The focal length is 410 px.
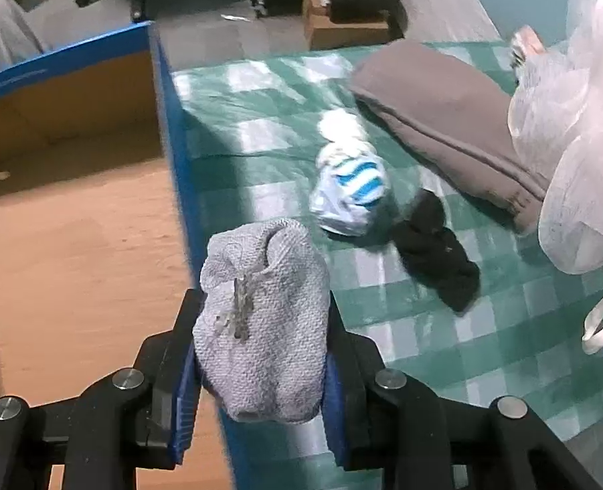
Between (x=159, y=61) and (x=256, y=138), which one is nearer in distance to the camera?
(x=159, y=61)

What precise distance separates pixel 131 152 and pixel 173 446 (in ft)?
0.96

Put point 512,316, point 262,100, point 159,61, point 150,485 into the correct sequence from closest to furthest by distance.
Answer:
point 159,61 < point 150,485 < point 512,316 < point 262,100

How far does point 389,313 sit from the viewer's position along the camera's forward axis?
11.68 inches

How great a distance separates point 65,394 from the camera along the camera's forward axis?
26.3 cm

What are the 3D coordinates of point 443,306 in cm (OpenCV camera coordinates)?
(10.9, 4.9, 30.0)

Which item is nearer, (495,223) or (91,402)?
(91,402)

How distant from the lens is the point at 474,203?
1.054ft

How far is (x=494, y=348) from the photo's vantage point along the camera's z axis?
0.29 meters

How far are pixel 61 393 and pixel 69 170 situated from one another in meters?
0.19

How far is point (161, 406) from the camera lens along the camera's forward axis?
74 mm

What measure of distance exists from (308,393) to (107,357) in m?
0.24

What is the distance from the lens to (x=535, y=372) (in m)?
0.29

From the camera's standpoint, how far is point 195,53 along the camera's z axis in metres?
1.15

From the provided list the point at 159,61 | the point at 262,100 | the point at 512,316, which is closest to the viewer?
the point at 159,61

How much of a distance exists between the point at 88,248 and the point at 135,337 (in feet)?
0.27

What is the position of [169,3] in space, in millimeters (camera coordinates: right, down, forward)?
(-446, -836, 1194)

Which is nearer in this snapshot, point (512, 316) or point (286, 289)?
point (286, 289)

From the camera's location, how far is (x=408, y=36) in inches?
45.23

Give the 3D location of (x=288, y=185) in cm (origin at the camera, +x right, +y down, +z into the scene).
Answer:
(-1.0, -4.6, 31.6)

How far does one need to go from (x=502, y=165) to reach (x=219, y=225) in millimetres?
219

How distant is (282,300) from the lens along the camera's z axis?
90 millimetres
